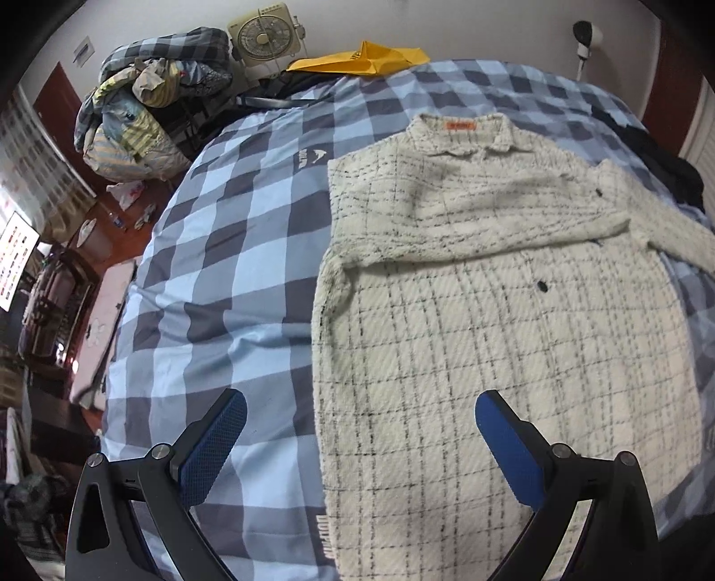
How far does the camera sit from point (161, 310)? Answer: I'd say 34.6 centimeters.
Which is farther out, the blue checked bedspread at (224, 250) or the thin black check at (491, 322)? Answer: The blue checked bedspread sits farther back.
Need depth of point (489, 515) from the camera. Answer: Depth: 18.1 centimeters.
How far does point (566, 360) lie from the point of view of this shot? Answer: About 22.4 centimeters from the camera.
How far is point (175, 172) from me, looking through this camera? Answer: Point (175, 172) sits about 100.3 centimeters away.
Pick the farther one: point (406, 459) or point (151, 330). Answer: Point (151, 330) is further.
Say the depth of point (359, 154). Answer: I'd estimate 41.2 centimeters.
